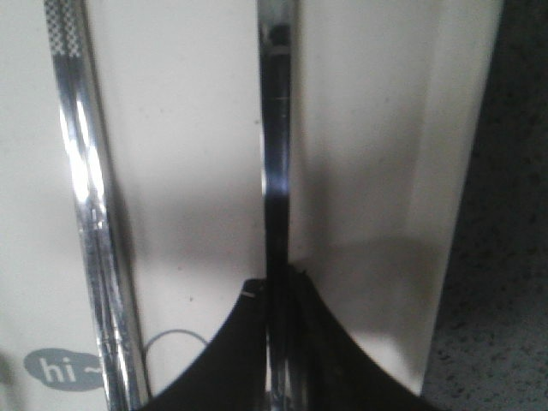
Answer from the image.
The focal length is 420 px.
the cream tray at (189, 128) distance from the chopsticks at (90, 223) (m): 0.04
nearer item, the grey speech bubble at (62, 371) vs the chopsticks at (90, 223): chopsticks
estimated depth of the cream tray at (189, 128) (m): 0.11
the surface at (159, 74) depth value (m): 0.11
